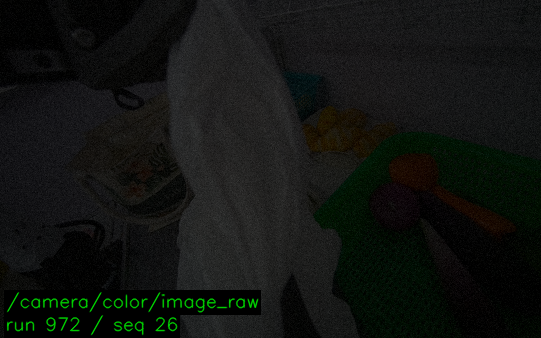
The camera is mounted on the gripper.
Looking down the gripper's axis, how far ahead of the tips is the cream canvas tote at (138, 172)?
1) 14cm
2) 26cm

2

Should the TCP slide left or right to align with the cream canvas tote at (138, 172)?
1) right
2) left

2

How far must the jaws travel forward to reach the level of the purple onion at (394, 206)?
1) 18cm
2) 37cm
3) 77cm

1

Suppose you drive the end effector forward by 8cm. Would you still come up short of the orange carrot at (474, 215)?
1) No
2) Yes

2

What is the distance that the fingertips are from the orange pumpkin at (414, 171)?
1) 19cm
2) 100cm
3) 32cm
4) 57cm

3

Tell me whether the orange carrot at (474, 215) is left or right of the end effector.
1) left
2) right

2

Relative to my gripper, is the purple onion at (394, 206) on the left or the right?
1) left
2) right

2

